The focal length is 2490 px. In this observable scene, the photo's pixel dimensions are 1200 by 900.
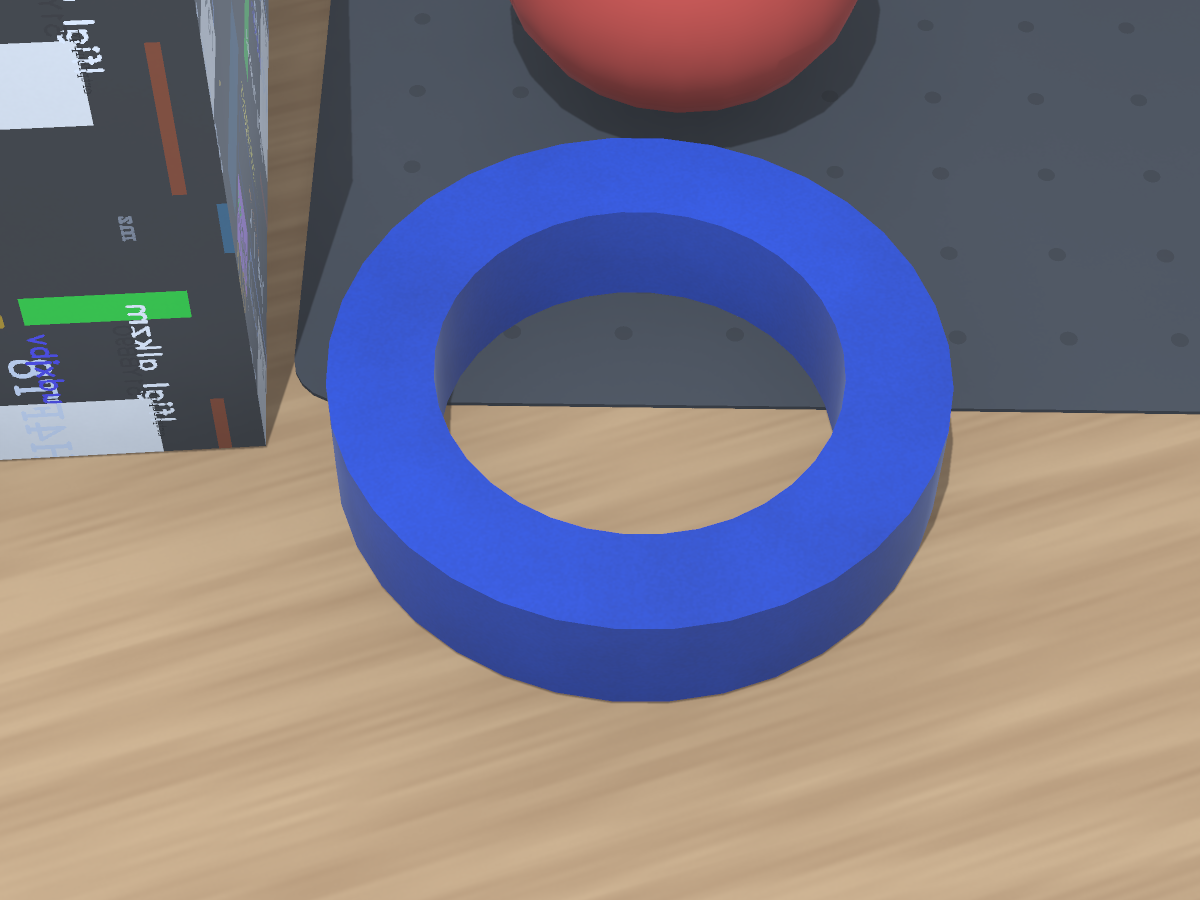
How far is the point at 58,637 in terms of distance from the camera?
1.482 feet

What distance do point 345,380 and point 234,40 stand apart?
6.5 cm

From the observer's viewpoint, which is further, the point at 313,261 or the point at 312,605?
the point at 313,261

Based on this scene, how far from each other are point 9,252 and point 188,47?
0.059 meters

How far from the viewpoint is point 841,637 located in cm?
45.2

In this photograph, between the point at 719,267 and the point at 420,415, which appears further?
the point at 719,267

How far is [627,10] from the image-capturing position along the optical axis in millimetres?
484

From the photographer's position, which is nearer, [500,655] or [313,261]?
[500,655]

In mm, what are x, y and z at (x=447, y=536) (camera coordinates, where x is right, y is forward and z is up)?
(-27, 436, -15)

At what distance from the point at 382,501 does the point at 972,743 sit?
113mm

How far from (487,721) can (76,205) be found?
11.5cm

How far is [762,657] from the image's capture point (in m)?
0.440

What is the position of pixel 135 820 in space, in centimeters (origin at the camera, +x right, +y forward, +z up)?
(-8.0, 43.0, -6.4)

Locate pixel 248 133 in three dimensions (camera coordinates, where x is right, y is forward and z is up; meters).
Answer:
(-0.067, 0.475, 0.060)

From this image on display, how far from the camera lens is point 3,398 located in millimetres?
459

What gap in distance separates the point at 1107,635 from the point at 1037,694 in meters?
0.019

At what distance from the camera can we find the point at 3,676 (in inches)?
17.58

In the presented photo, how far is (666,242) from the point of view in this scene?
19.21 inches

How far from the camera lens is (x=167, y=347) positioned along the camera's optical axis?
45.1cm

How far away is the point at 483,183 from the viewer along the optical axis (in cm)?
48.6

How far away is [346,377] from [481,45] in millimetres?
116
